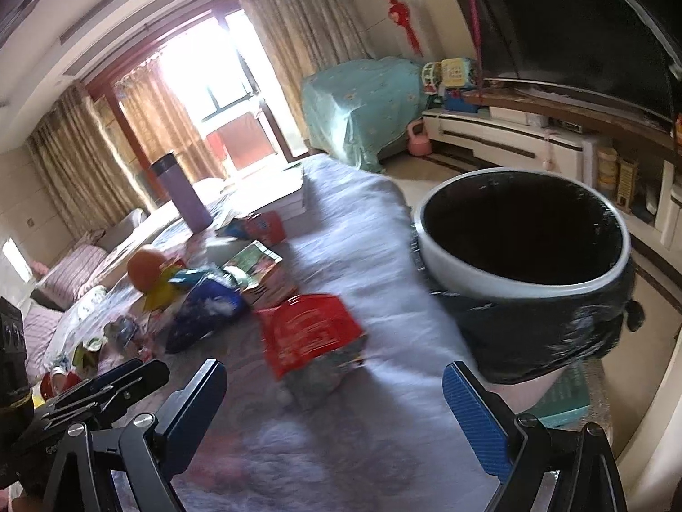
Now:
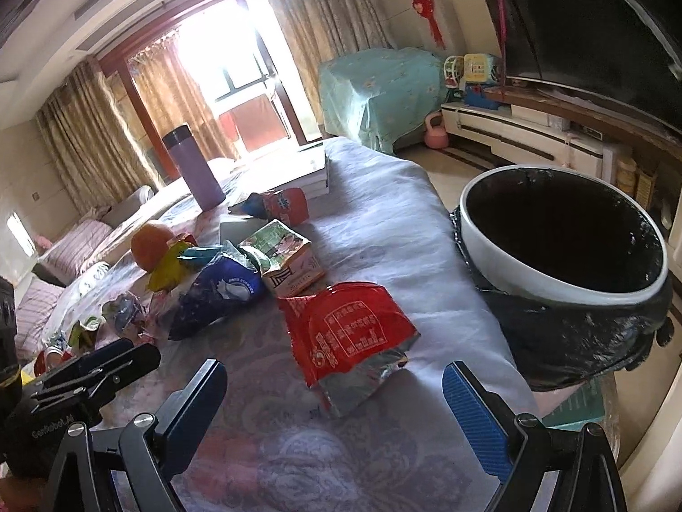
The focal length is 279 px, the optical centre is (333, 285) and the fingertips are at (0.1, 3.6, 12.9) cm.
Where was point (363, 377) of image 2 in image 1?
[325, 374]
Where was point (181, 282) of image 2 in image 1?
[173, 302]
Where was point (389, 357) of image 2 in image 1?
[346, 357]
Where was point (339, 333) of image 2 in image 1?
[296, 337]
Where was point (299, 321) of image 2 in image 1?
[269, 329]
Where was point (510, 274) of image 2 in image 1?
[457, 277]
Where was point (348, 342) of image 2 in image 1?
[302, 343]
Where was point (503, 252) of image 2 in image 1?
[451, 257]
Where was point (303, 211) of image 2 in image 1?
[281, 232]
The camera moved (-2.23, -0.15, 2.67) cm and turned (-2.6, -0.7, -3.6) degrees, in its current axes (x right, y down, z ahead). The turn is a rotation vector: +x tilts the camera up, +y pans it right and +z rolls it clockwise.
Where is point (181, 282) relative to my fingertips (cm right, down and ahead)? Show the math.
In image 1: (173, 302)
Lens distortion: too large to triangulate
Depth ≈ 22.9 cm
Right of the camera ≈ -14.0 cm
Down from the camera ≈ -0.3 cm
From the fingertips = (right, down, depth) - fingertips = (-14.0, -0.3, 22.9) - (0.1, 3.6, 12.9) = (-14.1, -3.9, 10.0) cm
Between the fingers? no
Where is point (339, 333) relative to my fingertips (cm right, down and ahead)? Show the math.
In image 1: (296, 337)
Lens distortion: small
With the camera's turn undone = (296, 337) rotated by (2.6, 0.7, 3.6) degrees = (297, 322)
Disparity in x = 297 - 339 = -42 px
Pixels from centre = 297 - 333 = -36 px
Depth = (focal length × move right - pixels from centre × move ahead) / disparity = (279 × (-2.23) - (-36) × 2.67) / (-42) = (-622.17 - (-96.12)) / (-42) = -526.05 / (-42) = 12.5 cm
Right of the camera = (x - centre x) × depth / focal length = (339 - 333) × 12.5 / 279 = 0.3 cm
Down from the camera = (y - centre y) × depth / focal length = (333 - 285) × 12.5 / 279 = 2.2 cm
From the fingertips = (right, down, depth) - fingertips = (0.3, 2.2, 12.5) - (0.1, 3.6, 12.9) = (0.2, -1.4, -0.4) cm
Between the fingers? maybe
